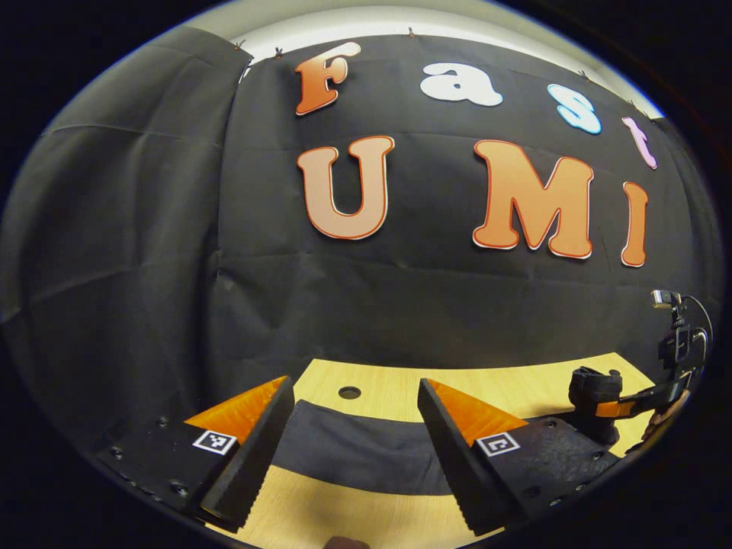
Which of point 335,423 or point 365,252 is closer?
point 335,423

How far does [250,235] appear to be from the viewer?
0.692 meters

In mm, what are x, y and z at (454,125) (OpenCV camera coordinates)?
(226, -429, 481)

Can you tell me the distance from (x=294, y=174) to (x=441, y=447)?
2.458ft

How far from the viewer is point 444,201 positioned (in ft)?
1.718

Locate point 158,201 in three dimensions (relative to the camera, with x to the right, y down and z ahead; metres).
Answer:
(-0.634, -0.262, 0.517)

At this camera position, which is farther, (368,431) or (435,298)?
(435,298)

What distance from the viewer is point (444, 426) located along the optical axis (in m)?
0.088

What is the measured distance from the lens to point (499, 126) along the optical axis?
457mm

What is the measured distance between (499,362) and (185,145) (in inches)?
49.75

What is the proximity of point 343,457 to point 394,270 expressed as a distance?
1.562ft

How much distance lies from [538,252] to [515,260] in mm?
74

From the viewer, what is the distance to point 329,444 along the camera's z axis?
353 millimetres

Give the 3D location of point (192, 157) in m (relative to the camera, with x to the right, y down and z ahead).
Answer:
(-0.585, -0.461, 0.583)

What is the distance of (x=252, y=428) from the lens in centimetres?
7.8

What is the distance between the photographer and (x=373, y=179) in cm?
56.9

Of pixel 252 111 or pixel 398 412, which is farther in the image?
pixel 252 111

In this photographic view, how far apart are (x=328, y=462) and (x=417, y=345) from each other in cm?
39.6

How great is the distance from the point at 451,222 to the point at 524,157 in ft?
1.001

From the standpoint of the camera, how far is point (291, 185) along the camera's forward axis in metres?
0.650

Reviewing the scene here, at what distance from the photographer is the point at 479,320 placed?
56.1cm
